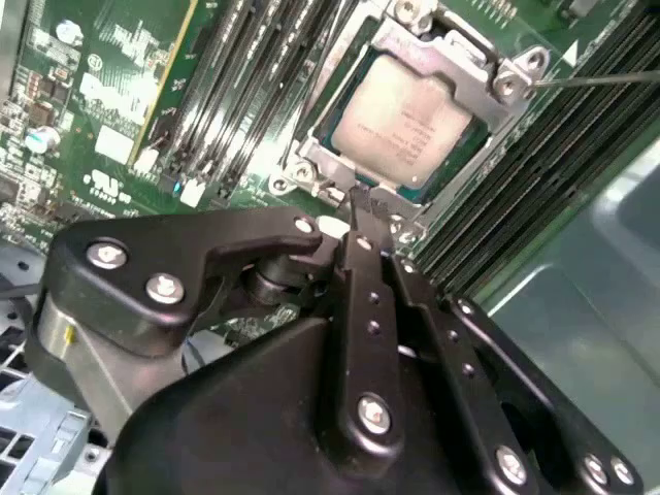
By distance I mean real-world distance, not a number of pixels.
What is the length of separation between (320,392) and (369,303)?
0.026 metres

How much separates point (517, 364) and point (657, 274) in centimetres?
8.7

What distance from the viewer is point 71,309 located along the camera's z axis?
2.64 inches

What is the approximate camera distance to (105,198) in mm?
204

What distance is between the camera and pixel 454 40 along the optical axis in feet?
0.520

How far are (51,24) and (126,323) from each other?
0.161 m

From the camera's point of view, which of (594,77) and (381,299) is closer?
(381,299)

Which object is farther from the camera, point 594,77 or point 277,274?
point 594,77

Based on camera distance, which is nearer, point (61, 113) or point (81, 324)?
point (81, 324)

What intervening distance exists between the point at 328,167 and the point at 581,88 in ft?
0.371

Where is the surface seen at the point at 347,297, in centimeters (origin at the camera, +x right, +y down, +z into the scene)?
(0.4, 1.1, 8.9)

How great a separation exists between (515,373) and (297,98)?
5.34 inches

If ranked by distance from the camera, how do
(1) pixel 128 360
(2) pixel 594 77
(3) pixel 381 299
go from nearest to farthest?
1. (1) pixel 128 360
2. (3) pixel 381 299
3. (2) pixel 594 77

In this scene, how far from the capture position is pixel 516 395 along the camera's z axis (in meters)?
0.101

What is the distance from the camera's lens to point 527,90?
0.561 ft

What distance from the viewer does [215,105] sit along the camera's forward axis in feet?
0.576

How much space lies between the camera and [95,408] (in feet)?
0.219

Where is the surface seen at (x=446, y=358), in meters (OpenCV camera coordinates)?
(0.024, 0.023, 0.085)

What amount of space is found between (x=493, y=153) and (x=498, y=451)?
149 mm

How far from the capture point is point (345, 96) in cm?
17.1

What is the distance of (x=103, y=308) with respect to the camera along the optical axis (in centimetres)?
6.5

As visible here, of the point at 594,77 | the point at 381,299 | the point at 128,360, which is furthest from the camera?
the point at 594,77

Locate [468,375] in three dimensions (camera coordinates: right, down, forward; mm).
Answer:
(29, 27, 84)
